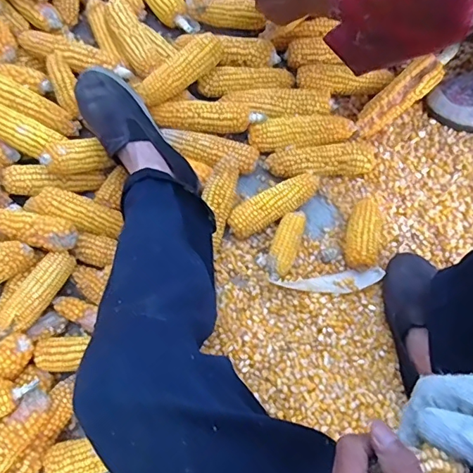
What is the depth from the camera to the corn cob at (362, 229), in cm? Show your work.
Edges: (365, 197), (360, 268)
Physical span parallel to the image plane ≈ 10.5 cm
Span in the image = √((365 − 360)² + (268 − 197)²) = 71 px
Focal length ≈ 490 px
Distance = focal length × physical span / span in the image = 490 × 10.5 / 71 = 72.5 cm
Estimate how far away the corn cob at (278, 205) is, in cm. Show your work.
Edges: (230, 229), (318, 176)
Physical span parallel to the image plane ≈ 15.7 cm
Span in the image = √((318 − 230)² + (229 − 176)²) = 103 px
Distance = focal length × physical span / span in the image = 490 × 15.7 / 103 = 74.7 cm
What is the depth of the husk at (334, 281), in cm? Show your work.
Edges: (274, 284), (385, 272)
Physical span parallel to the image plane ≈ 16.2 cm
Span in the image = √((385 − 274)² + (284 − 272)²) = 112 px
Distance = focal length × physical span / span in the image = 490 × 16.2 / 112 = 70.9 cm
